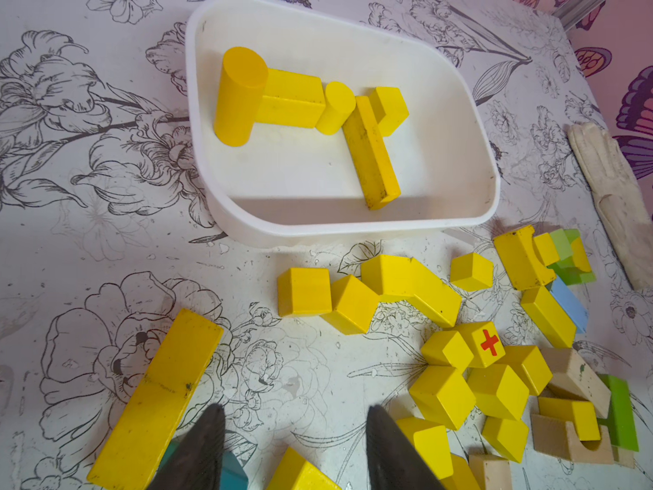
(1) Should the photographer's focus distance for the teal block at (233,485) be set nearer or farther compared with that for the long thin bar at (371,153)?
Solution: Nearer.
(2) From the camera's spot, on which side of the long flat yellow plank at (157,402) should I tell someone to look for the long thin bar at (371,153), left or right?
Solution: Right.
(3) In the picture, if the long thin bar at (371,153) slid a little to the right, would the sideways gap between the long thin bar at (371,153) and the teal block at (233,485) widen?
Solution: Yes.
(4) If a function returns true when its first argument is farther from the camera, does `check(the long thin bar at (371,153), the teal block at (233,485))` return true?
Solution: Yes.
